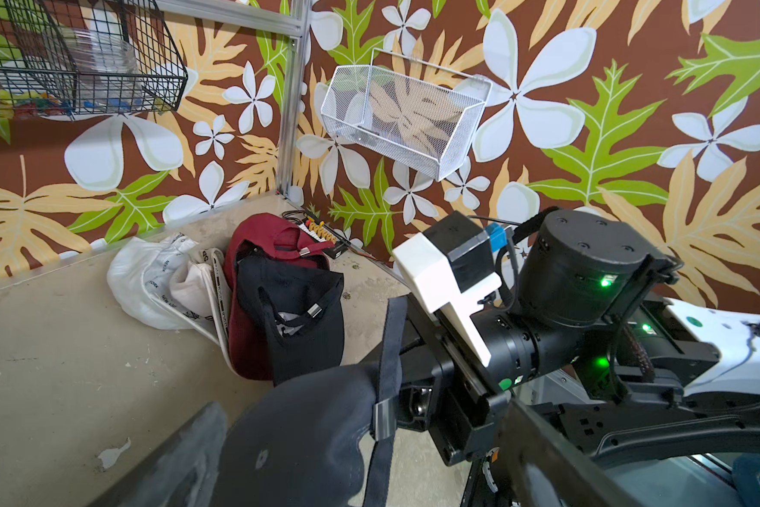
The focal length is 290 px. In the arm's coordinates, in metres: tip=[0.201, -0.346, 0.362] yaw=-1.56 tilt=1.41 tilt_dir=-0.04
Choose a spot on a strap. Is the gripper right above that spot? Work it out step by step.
Strap: pixel (388, 386)
Where the gripper would land: (327, 490)
Gap right in the image ≈ 0.030 m
Gap up in the image ≈ 0.048 m
Image right, in the arm's axes = (cos(yaw), sin(yaw)) = (cos(-1.56), sin(-1.56)) = (0.011, -1.000)
Image up, in the arm's axes = (-sin(yaw), cos(yaw)) = (1.000, 0.011)
Move = gap right × image right + gap up × image up = 0.030 × (0.011, -1.000) + 0.048 × (1.000, 0.011) = (0.048, -0.029) m
Target = tip + move = (0.201, -0.346) + (0.048, -0.029) = (0.249, -0.375) m
Length of the move = √(0.048² + (-0.029)²) = 0.056 m
Lined up (within 0.02 m)? 0.056 ≥ 0.02, so no
